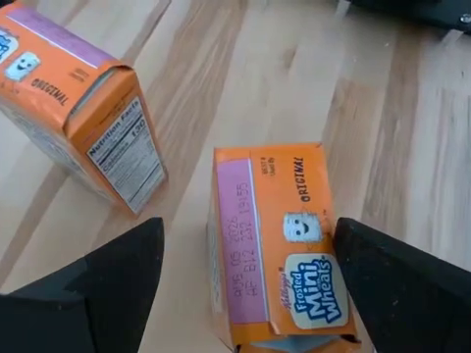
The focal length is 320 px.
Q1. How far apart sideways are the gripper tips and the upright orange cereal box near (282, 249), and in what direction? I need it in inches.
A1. 0.4 in right

